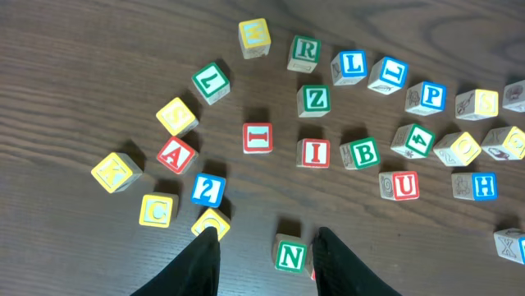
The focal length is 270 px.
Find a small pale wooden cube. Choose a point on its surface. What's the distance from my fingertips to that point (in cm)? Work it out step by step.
Where the fingertips would meet: pixel (261, 242), depth ≈ 9.5 cm
Small pale wooden cube: pixel (504, 142), depth ≈ 31.1 cm
Forward = object depth - fingertip depth = 31.1 - 9.5 = 21.6 cm
Right of the fingertips ≈ 28.4 cm
Down from the fingertips ≈ -4.0 cm
Straight-line distance = √(forward² + right² + down²) = √(21.6² + 28.4² + (-4.0)²) = 35.9 cm
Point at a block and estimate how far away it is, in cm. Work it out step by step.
Pixel: (116, 172)
Edges: (104, 159), (128, 185)
Apparent span = √((128 - 104)² + (185 - 159)²) = 35 px
Physical span ≈ 3.4 cm
Depth = focal length × physical span / apparent span = 270 × 3.4 / 35 = 26.2 cm
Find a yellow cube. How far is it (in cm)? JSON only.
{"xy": [214, 219], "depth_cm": 27.0}
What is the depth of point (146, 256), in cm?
28.9
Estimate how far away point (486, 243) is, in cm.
33.1
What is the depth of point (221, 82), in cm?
28.3
